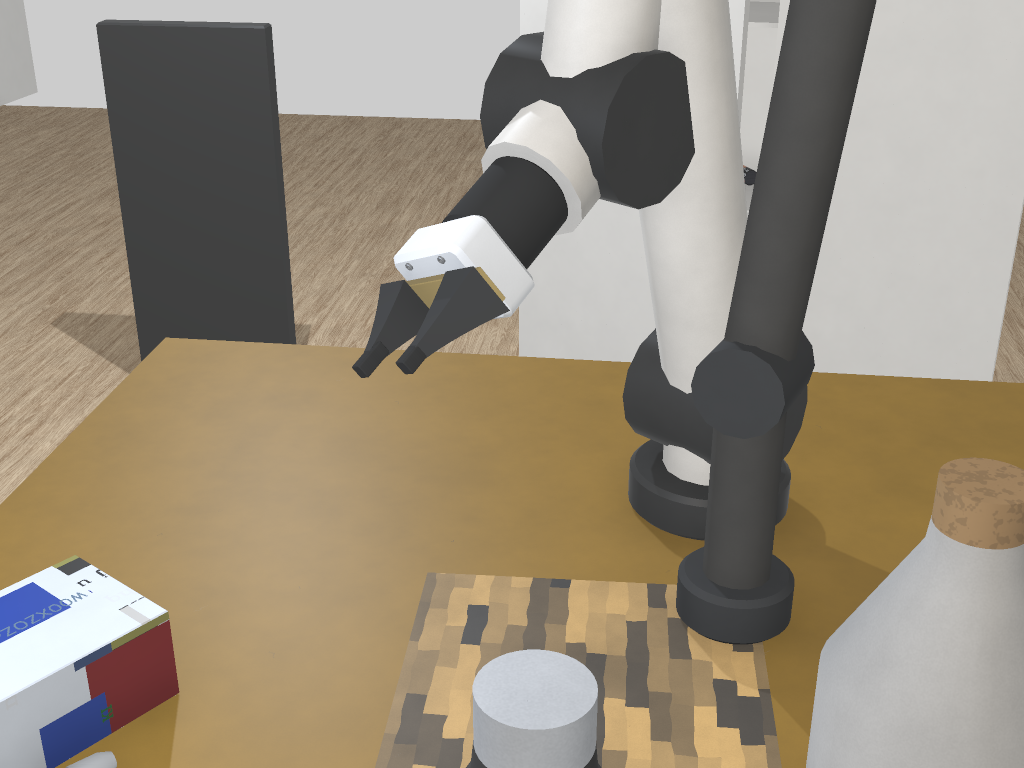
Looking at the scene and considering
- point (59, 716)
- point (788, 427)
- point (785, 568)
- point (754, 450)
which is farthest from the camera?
point (788, 427)

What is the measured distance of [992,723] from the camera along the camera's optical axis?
38.7 cm

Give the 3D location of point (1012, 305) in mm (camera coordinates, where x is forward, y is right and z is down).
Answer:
(3181, 1266, -199)

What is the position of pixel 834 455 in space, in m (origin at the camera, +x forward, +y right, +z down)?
(1.069, 0.274, 0.061)

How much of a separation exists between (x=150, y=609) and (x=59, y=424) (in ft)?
6.387

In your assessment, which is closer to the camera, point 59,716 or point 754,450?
point 59,716

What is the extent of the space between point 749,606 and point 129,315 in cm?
257.3

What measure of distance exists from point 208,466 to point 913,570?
2.461 feet

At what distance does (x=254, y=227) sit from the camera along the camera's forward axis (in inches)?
100.92

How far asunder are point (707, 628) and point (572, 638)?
8.9 cm

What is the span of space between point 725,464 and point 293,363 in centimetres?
57.5

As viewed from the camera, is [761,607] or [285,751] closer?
[285,751]

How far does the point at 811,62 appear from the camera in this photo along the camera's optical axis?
674 millimetres

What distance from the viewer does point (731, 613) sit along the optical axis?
81.4 cm

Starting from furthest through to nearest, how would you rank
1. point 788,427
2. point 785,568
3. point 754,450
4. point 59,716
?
1. point 788,427
2. point 785,568
3. point 754,450
4. point 59,716

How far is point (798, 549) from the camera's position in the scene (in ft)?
3.064

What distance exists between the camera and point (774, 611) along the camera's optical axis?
0.819 meters

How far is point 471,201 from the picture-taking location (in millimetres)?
731

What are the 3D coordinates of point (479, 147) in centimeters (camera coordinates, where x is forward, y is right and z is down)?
(463.6, -12.0, -87.2)

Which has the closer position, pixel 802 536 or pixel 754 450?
pixel 754 450

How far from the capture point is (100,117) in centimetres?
507.4

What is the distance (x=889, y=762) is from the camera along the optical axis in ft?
1.307

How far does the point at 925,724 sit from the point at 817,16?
0.406 meters
